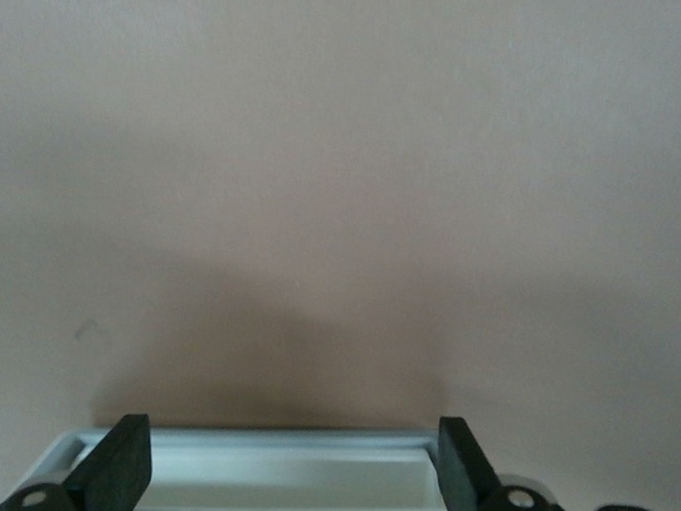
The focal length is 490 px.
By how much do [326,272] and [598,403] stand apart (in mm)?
226

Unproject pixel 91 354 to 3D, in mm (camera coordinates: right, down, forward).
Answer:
(-181, 72, 347)

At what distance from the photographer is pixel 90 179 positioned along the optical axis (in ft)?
1.036

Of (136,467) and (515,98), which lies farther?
(515,98)

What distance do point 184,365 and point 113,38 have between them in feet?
0.730

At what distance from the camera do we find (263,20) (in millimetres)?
295

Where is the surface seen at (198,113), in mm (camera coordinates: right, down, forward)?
(-91, -90, 308)

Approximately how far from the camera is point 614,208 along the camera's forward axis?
1.082ft

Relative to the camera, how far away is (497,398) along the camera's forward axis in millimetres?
363

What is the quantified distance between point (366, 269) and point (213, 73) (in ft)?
0.528

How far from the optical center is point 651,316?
0.350 m

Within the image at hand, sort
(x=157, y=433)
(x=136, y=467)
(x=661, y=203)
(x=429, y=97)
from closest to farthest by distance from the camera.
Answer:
(x=136, y=467) < (x=429, y=97) < (x=661, y=203) < (x=157, y=433)

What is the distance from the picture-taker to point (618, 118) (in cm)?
31.5

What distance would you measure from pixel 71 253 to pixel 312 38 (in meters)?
0.215

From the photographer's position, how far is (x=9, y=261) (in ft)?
1.078

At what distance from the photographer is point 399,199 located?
12.77 inches

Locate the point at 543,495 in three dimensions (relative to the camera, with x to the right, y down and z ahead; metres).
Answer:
(0.044, 0.053, 0.107)

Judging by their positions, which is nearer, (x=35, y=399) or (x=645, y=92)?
(x=645, y=92)

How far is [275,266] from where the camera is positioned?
333 mm

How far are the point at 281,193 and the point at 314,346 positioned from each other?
112 mm

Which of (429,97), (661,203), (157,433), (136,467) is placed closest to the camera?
(136,467)

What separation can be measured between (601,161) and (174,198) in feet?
0.922
